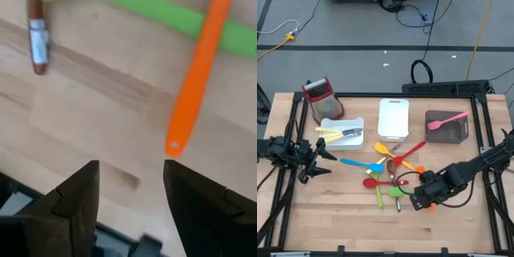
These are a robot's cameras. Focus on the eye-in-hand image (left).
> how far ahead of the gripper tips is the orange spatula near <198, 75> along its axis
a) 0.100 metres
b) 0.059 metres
b
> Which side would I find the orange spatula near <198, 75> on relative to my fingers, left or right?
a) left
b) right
b
